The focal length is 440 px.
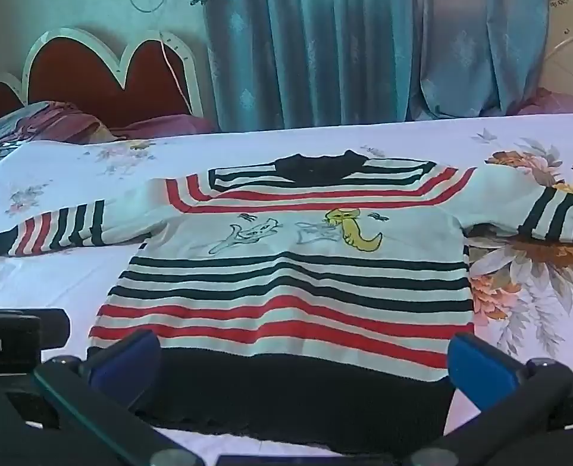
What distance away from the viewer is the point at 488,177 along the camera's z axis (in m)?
0.620

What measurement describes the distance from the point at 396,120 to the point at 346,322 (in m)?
1.586

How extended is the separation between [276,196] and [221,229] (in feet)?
0.356

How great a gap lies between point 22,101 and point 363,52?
71.76 inches

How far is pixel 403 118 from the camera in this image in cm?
178.9

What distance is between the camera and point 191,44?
1.874m

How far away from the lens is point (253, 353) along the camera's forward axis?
0.413 meters

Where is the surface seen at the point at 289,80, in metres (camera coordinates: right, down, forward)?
(0.009, -0.649, 1.826)

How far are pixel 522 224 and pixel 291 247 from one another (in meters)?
0.304

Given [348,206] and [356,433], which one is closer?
[356,433]

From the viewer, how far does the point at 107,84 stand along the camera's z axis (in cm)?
199.3

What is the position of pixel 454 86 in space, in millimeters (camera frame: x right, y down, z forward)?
(673, -593, 1635)

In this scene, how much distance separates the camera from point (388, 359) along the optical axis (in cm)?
38.4

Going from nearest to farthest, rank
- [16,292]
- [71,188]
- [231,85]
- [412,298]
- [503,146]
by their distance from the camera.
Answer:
[412,298] → [16,292] → [503,146] → [71,188] → [231,85]

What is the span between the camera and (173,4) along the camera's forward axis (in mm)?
1792

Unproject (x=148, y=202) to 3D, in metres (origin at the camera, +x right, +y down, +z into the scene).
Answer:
(-0.230, -0.049, 0.714)

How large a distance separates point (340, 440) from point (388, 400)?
2.17 inches

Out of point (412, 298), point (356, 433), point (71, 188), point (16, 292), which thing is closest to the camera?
point (356, 433)

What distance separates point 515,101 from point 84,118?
1.859 meters

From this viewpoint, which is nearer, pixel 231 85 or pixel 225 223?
pixel 225 223

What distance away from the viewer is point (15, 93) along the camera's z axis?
206.6 cm

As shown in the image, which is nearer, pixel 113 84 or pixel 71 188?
pixel 71 188

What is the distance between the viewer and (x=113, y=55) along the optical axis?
1925mm
